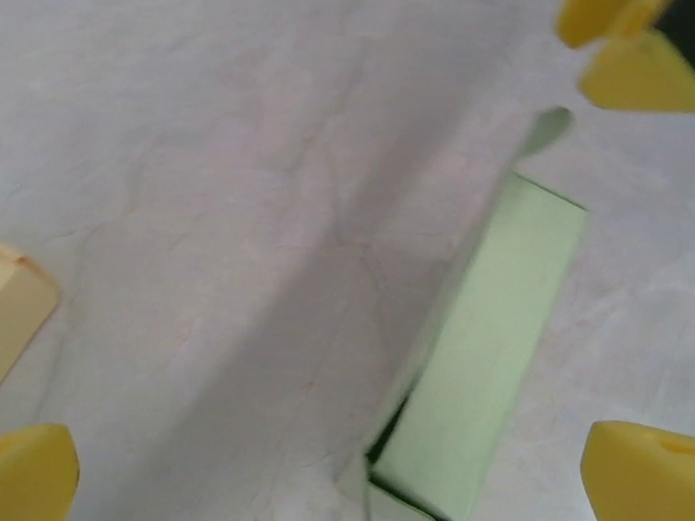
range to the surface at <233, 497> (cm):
26.2
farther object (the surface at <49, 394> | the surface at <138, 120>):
surface at <138, 120>
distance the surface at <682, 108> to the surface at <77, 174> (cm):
35.7
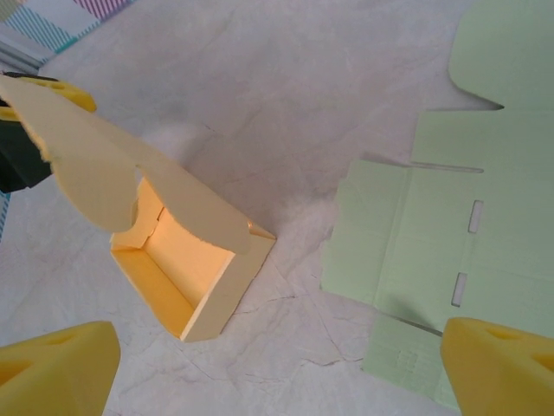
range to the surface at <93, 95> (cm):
53.2
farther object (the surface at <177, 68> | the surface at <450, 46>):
surface at <177, 68>
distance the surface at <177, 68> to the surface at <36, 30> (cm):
43.7
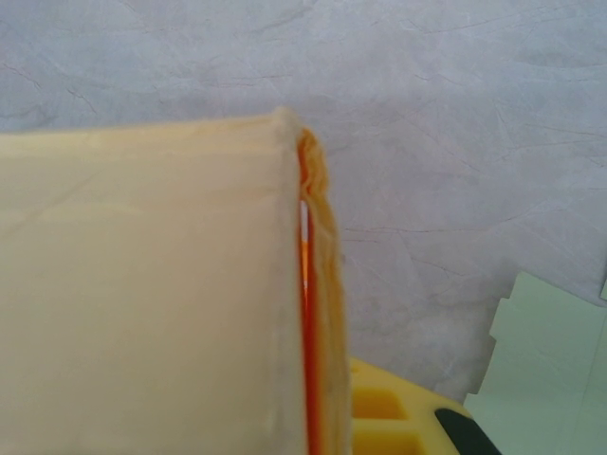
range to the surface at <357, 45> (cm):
26.4
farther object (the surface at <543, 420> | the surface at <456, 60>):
surface at <456, 60>
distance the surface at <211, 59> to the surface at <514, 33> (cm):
21.5
